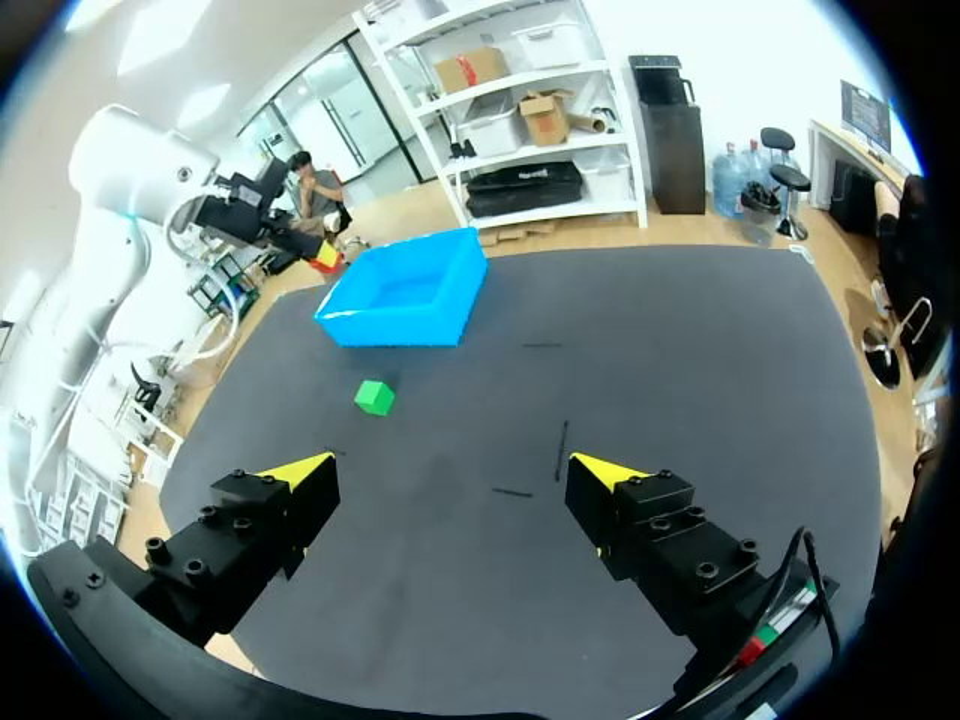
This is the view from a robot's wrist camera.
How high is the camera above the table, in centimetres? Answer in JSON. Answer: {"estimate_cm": 26.4}
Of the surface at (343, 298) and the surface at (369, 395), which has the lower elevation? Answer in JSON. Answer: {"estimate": "surface at (369, 395)"}
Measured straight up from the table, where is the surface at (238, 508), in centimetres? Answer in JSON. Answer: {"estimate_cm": 21.9}
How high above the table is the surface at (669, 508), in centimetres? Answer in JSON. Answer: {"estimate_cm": 17.4}
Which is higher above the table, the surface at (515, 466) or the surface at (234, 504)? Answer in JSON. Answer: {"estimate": "surface at (234, 504)"}
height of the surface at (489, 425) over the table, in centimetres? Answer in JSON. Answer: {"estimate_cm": 0.0}
